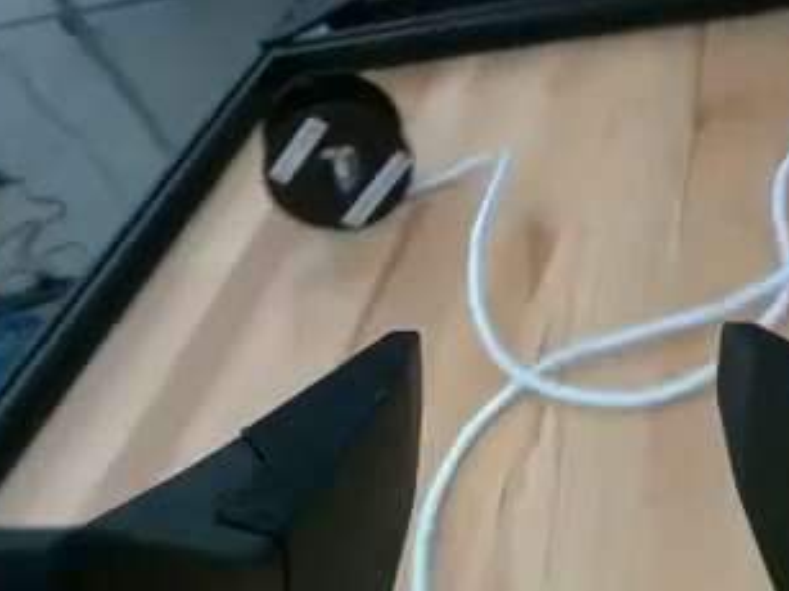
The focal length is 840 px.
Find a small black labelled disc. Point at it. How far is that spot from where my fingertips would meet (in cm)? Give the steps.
Where the fingertips would meet: pixel (582, 364), depth: about 11.0 cm
Small black labelled disc: pixel (335, 145), depth: about 37.0 cm
Ahead = object depth - fingertip depth = 37.0 - 11.0 = 26.0 cm
Right of the fingertips: about -8.5 cm
Down from the fingertips: about -5.2 cm
Total distance = sqrt(ahead^2 + right^2 + down^2) = sqrt(26.0^2 + (-8.5)^2 + (-5.2)^2) = 27.8 cm
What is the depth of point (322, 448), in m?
0.07
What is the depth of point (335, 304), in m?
0.36
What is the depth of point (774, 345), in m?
0.10
